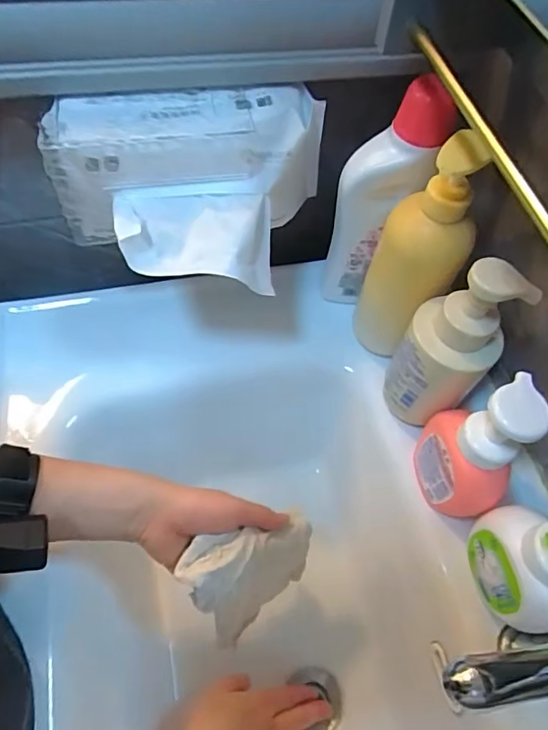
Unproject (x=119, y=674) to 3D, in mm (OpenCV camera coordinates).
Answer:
(-135, 272, 440)

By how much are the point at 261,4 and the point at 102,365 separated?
0.365 meters

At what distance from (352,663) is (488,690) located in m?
0.262

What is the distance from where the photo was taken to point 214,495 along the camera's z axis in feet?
1.355

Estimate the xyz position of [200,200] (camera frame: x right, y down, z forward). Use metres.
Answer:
(-0.065, -0.146, 0.442)

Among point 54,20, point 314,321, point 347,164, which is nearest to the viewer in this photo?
point 54,20

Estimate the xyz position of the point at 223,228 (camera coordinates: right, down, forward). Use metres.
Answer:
(-0.044, -0.117, 0.428)

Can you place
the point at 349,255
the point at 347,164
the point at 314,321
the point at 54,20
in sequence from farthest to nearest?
1. the point at 314,321
2. the point at 349,255
3. the point at 347,164
4. the point at 54,20

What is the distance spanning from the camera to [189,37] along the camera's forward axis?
1.307 ft

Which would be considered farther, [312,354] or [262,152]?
[312,354]

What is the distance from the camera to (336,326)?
0.582m

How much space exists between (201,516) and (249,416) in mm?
186

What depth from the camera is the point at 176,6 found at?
1.244ft

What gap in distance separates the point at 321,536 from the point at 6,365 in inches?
15.75

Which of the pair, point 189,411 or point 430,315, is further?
point 189,411

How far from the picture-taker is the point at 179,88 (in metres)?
0.426

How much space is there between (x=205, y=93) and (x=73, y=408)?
0.340 m

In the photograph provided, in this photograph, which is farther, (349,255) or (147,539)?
(349,255)

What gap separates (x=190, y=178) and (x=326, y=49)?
15.6cm

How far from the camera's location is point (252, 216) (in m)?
0.440

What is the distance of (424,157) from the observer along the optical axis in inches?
16.34

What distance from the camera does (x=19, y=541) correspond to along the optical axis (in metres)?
0.327

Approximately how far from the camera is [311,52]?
0.421 meters
